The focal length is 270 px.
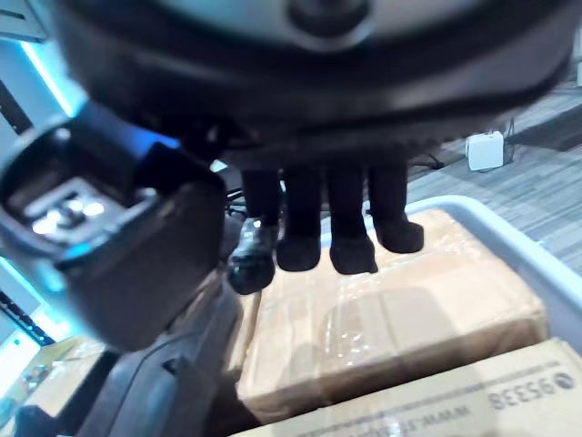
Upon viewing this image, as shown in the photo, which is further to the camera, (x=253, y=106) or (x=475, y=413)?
(x=475, y=413)

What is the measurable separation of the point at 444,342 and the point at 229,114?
218 mm

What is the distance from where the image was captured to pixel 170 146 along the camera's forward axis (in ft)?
0.190

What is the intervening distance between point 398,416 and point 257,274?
0.152 meters

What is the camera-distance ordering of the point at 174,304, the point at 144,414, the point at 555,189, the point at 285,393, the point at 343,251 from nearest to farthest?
the point at 174,304 → the point at 343,251 → the point at 144,414 → the point at 285,393 → the point at 555,189

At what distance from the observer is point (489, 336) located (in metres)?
0.195

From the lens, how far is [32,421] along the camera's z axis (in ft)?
0.428

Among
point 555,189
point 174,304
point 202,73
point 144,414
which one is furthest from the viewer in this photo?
point 555,189

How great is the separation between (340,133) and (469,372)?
0.197m

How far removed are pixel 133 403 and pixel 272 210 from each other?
0.131 meters

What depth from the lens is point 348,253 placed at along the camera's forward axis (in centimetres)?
10.8

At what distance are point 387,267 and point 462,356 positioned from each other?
0.100 m

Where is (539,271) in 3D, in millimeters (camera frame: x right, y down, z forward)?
(204, 40, 230)

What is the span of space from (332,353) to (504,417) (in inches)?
4.44

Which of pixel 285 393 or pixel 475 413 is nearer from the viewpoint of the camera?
pixel 475 413

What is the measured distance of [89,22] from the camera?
3.9 cm

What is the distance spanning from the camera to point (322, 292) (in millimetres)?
286

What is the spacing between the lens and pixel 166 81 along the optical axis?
0.044 meters

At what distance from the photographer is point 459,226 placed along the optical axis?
292mm

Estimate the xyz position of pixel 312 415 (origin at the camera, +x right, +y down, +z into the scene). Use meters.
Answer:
(0.010, 0.135, 0.195)

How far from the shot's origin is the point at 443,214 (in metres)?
0.318

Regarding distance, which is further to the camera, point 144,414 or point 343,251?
point 144,414

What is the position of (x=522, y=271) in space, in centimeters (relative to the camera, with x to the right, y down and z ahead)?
(20.0, 4.2, 24.4)
